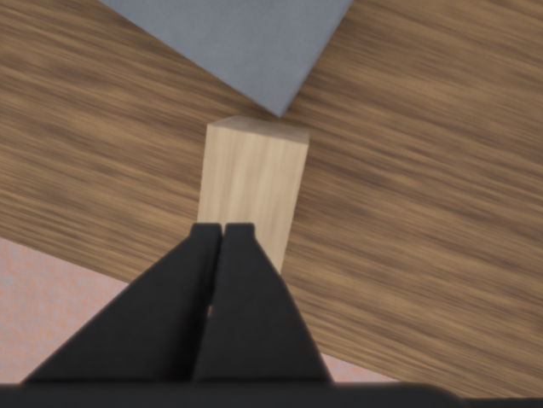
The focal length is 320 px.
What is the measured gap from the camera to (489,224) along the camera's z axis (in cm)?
14.4

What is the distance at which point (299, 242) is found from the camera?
0.520ft

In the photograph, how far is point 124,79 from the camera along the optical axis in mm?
142

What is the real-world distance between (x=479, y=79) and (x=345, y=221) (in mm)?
79

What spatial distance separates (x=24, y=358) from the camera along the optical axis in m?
1.101

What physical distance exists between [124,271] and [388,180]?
0.146 meters

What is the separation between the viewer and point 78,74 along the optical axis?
0.143 m

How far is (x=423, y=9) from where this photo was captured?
12.0cm

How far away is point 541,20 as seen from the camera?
4.61 inches

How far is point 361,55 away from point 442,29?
3.1 cm

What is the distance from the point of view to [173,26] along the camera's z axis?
10.7 cm

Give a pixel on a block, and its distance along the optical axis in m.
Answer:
(253, 178), 0.106 m

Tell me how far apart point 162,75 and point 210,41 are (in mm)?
42

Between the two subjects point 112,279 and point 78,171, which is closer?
point 78,171

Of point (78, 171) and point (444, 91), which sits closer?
point (444, 91)

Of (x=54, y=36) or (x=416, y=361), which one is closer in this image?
(x=54, y=36)

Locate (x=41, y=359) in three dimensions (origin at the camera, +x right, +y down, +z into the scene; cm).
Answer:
(-79.1, 53.5, 109.4)

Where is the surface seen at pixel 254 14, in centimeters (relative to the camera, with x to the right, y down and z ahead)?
(-0.6, -6.1, 10.3)
